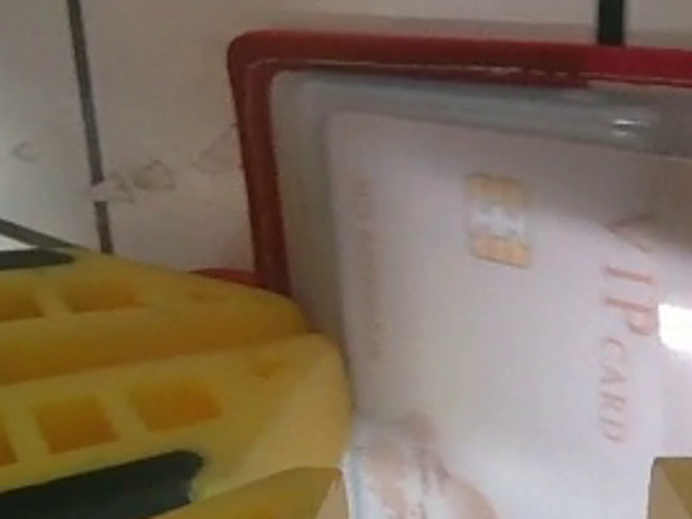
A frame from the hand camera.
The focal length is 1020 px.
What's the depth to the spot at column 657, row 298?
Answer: approx. 11.6 cm
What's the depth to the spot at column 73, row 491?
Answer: approx. 11.1 cm
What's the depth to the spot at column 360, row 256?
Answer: approx. 14.4 cm
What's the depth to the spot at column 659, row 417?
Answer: approx. 12.1 cm
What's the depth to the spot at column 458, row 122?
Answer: approx. 12.6 cm
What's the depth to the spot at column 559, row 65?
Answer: approx. 12.1 cm
